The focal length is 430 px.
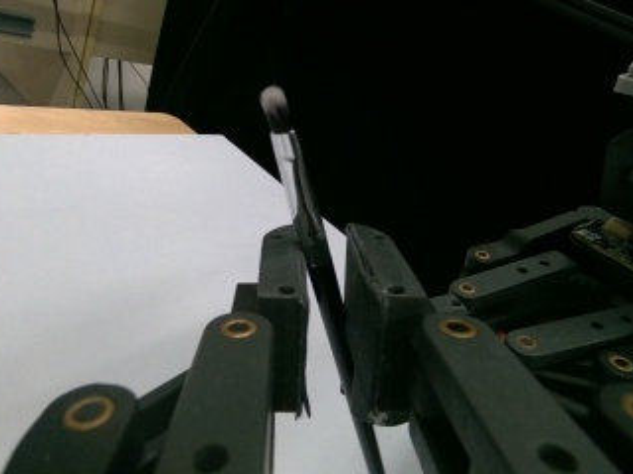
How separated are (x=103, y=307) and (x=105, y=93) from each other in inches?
64.94

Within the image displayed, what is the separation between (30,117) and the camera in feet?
1.44

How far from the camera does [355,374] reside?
114 millimetres

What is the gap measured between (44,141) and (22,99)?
1.60 meters

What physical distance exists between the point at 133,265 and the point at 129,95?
5.602ft

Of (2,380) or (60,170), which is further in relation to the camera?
(60,170)

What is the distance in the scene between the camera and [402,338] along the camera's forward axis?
0.08m

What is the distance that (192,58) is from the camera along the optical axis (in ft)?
4.36

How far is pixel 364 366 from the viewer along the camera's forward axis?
0.09 metres

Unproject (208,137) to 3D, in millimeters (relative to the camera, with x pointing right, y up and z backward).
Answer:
(-145, 134, -564)

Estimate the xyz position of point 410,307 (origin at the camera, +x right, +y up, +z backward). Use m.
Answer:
(0.017, -0.012, -0.078)

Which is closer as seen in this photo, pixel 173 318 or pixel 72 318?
pixel 72 318

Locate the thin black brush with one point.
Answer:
[305, 212]

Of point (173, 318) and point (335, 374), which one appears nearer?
point (173, 318)

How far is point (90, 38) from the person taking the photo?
4.560ft

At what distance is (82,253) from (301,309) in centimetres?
27.0

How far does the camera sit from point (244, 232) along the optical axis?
0.42 m

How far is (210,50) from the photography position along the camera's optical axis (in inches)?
53.19
